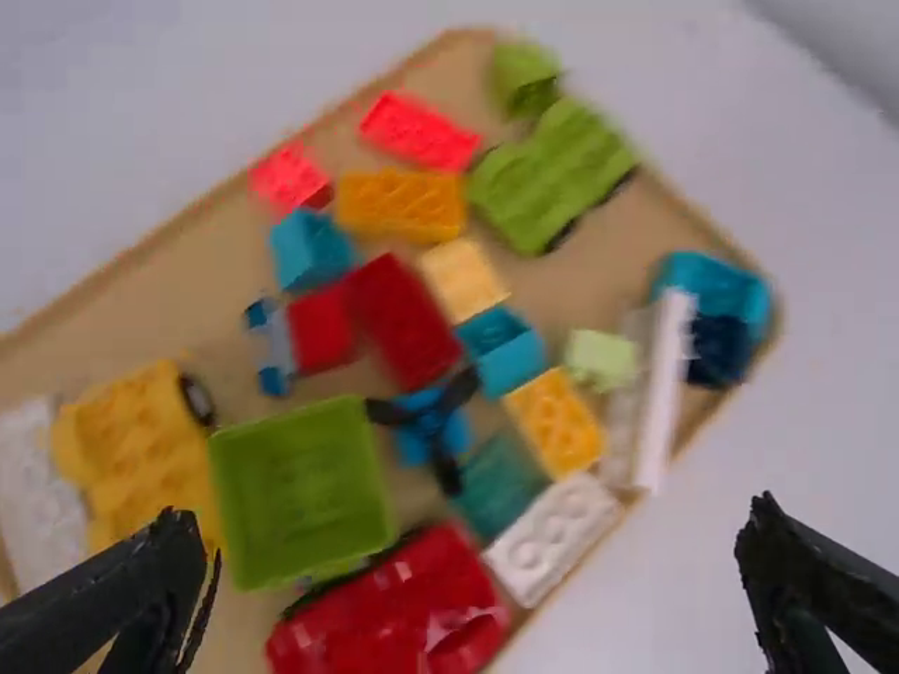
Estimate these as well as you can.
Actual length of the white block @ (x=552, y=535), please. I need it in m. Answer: 0.066
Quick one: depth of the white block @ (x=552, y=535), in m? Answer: 0.257
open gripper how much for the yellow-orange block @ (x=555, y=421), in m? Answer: 0.037
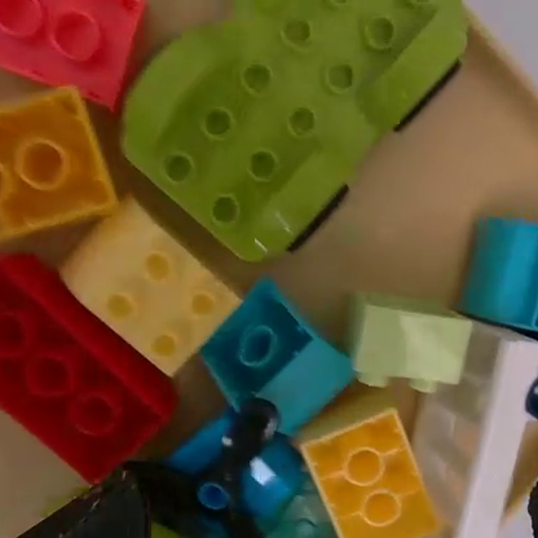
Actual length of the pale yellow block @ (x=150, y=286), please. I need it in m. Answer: 0.045
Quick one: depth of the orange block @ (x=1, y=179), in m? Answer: 0.137
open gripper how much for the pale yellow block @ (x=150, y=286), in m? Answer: 0.032
